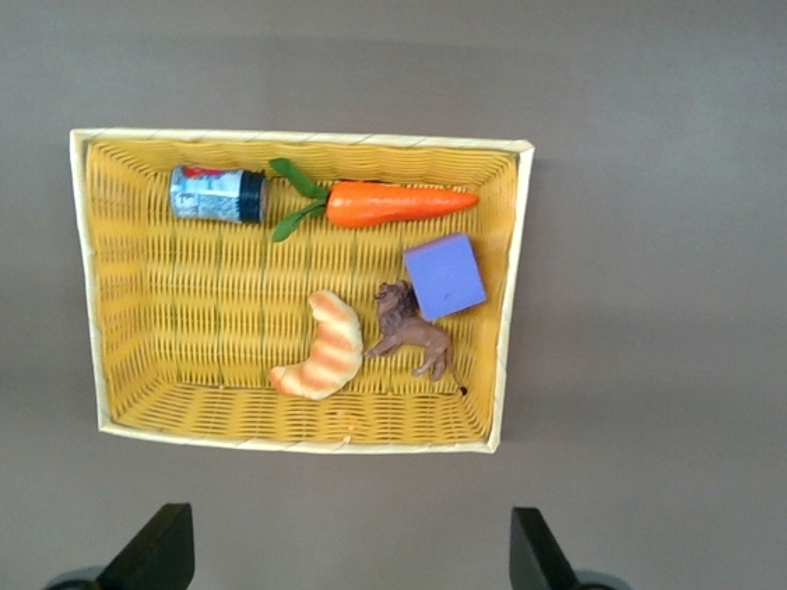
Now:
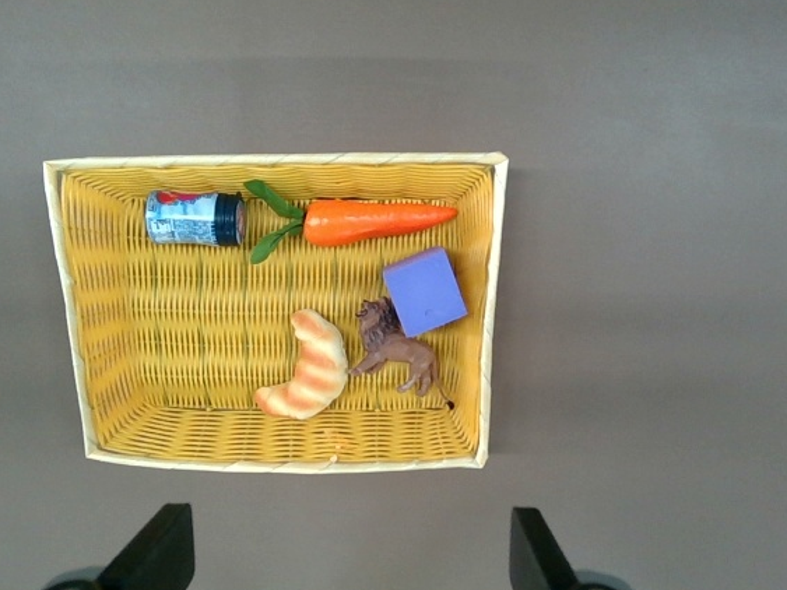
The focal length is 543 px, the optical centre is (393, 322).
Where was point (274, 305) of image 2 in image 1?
[292, 285]
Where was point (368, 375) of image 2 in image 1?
[382, 358]
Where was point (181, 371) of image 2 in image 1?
[195, 348]
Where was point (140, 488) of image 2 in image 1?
[151, 463]
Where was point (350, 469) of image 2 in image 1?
[362, 450]
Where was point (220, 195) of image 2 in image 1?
[244, 171]
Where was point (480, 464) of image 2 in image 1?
[491, 449]
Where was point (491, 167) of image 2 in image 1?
[516, 154]
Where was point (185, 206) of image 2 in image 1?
[210, 181]
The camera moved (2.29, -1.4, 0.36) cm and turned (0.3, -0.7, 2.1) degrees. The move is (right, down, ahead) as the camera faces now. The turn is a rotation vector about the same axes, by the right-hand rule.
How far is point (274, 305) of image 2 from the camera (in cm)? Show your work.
Match in image 1: (292, 285)
Lens distortion: small
Without the rotation = (292, 285) rotated by (-0.3, 0.7, -2.1) degrees = (298, 292)
Disparity in x = 298 - 274 = 24 px
Pixels from centre = 298 - 393 = -95 px
Depth = (focal length * move right - pixels from centre * move ahead) / disparity = (543 * 2.29 - (-95) * 0.36) / 24 = (1243.47 - (-34.2)) / 24 = 1277.67 / 24 = 53.2 cm
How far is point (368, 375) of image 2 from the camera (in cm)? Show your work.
Match in image 1: (382, 358)
Lens distortion: small
Without the rotation = (382, 358) rotated by (-0.3, 0.7, -2.1) degrees = (390, 361)
Disparity in x = 390 - 368 = 22 px
Pixels from centre = 390 - 393 = -3 px
Depth = (focal length * move right - pixels from centre * move ahead) / disparity = (543 * 2.29 - (-3) * 0.36) / 22 = (1243.47 - (-1.08)) / 22 = 1244.55 / 22 = 56.6 cm
